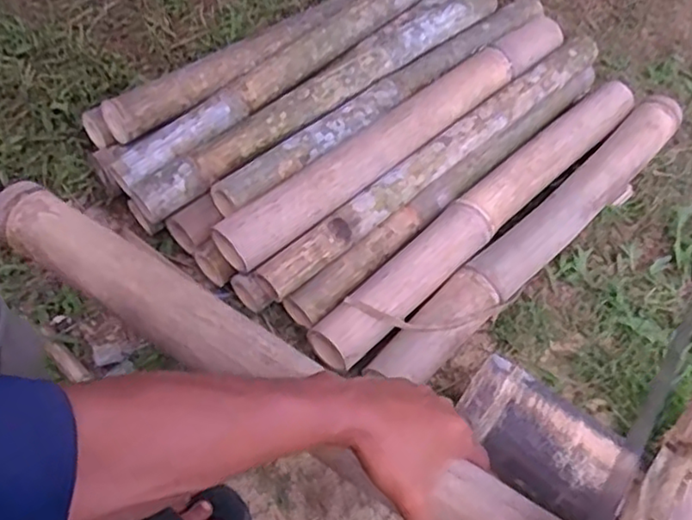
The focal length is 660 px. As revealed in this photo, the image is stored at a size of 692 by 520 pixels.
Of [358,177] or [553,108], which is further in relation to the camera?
[553,108]

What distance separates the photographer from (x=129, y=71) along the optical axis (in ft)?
3.247

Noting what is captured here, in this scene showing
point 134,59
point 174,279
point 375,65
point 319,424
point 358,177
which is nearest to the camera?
point 319,424

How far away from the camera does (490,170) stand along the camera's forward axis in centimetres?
90.8

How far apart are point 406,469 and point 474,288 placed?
1.104 feet

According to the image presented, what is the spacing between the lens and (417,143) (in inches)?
33.32

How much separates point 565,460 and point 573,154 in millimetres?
454

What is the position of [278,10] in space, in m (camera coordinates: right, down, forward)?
(-0.113, -0.417, 1.107)

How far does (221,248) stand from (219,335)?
19.1 centimetres

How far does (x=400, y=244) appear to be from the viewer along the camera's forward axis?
0.835 m

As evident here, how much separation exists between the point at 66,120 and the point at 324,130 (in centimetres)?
38.1

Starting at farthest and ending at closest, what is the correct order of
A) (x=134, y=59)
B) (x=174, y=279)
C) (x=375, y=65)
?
(x=134, y=59) > (x=375, y=65) > (x=174, y=279)

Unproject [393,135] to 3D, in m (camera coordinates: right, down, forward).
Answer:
(0.060, -0.156, 0.829)

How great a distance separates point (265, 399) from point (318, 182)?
15.82 inches

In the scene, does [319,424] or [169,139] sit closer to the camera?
[319,424]

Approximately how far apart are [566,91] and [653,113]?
125 mm

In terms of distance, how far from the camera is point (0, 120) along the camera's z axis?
90.8cm

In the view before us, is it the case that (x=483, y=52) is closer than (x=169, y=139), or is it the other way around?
(x=169, y=139)

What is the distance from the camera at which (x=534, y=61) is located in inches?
37.16

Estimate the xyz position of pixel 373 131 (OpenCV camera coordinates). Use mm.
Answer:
(34, -161, 828)

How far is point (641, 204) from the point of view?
948mm

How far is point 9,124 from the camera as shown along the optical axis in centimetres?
91.1

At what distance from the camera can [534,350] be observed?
810mm
